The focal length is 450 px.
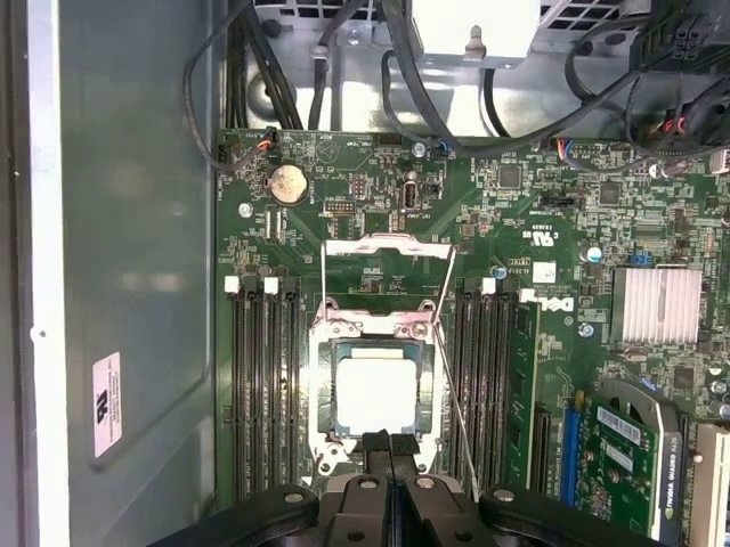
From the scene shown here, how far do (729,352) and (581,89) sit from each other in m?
0.179

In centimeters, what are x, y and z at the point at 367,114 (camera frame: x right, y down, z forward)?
(0.2, -9.6, 26.3)

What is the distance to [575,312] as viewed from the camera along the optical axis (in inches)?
10.30

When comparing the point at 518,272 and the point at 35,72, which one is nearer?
the point at 35,72

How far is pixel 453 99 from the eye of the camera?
263mm

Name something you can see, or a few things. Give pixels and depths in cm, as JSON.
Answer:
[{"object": "cpu", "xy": [376, 393], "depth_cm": 25.2}, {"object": "green motherboard", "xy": [365, 194], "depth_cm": 25.3}, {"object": "computer case", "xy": [138, 228], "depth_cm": 16.5}, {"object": "open socket", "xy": [322, 382], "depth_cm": 25.8}]

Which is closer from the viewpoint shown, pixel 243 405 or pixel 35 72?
pixel 35 72

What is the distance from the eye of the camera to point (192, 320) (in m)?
0.224

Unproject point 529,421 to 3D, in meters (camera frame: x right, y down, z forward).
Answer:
(0.085, 0.074, 0.232)

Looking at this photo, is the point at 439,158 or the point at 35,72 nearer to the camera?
the point at 35,72

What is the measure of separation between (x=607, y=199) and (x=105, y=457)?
271 millimetres

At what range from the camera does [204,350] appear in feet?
0.805

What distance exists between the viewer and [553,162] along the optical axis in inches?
10.04

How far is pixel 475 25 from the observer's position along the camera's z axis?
16.7 cm

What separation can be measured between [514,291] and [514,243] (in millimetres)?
31

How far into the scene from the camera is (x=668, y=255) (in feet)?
0.854

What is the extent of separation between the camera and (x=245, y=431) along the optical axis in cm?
25.9

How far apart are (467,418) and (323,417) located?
84mm
